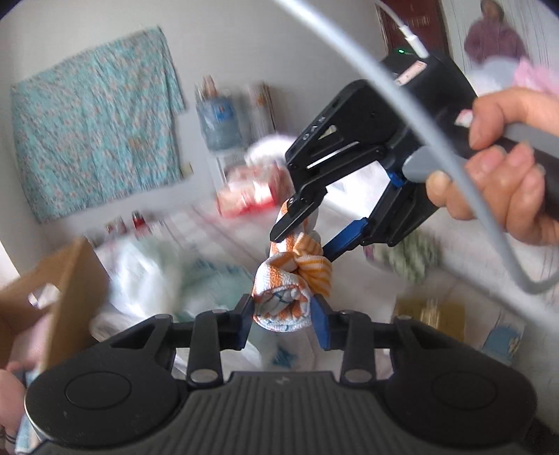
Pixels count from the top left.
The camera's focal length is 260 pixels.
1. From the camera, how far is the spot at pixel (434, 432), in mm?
34 millimetres
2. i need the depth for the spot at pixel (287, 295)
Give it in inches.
5.5 inches
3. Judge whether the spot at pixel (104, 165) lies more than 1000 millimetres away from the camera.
yep
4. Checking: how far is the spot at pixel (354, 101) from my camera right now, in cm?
13.7 centimetres
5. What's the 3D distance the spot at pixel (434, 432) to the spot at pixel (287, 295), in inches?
4.3 inches
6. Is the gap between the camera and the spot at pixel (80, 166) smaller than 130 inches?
yep
